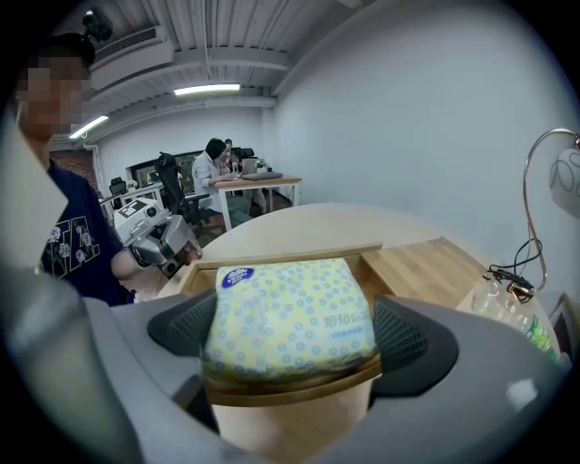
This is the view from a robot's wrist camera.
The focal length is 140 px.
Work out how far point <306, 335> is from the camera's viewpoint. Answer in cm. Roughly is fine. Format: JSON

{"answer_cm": 6}

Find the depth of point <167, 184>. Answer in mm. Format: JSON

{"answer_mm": 1054}

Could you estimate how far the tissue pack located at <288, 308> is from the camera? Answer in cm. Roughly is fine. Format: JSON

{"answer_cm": 8}

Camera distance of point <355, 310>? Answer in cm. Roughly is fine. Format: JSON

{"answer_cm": 7}

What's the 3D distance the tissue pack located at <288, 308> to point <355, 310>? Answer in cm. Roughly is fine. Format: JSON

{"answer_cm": 4}

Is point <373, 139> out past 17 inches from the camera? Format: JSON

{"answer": true}

